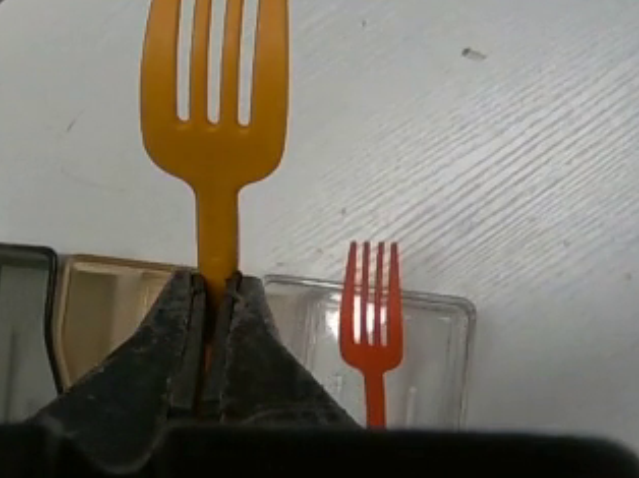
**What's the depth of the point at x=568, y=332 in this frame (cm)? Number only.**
33.9

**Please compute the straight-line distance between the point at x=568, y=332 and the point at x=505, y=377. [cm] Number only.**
3.2

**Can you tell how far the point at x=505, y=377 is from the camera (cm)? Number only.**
34.3

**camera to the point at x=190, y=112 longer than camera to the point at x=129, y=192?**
No

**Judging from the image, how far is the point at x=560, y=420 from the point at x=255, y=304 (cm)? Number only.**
24.7

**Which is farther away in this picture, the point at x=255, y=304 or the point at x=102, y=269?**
point at x=102, y=269

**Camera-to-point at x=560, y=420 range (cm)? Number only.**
33.8

